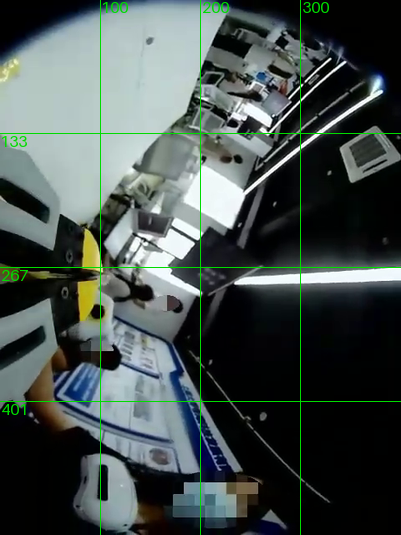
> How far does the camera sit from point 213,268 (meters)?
1.041 m
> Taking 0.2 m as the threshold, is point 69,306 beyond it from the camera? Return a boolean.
false
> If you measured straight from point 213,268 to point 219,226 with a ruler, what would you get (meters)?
4.469 m
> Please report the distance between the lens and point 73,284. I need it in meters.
0.075 m
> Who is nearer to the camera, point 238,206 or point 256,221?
point 256,221
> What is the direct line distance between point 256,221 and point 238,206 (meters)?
1.482 m
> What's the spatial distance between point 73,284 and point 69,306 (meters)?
0.011 m
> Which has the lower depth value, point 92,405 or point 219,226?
point 92,405
